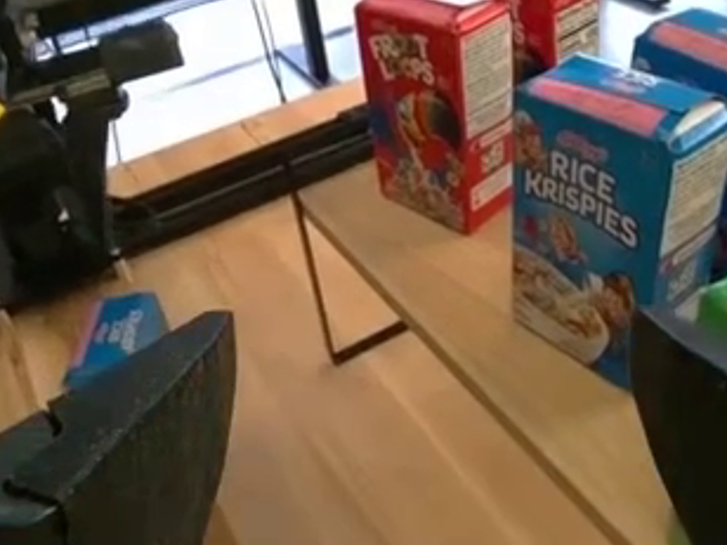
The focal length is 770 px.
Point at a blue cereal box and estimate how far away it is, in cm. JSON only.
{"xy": [624, 133], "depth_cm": 26.6}
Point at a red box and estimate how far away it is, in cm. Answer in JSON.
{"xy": [435, 29], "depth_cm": 36.8}
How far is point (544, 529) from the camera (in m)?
0.43
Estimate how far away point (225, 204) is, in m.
0.75
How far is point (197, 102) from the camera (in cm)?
286.2
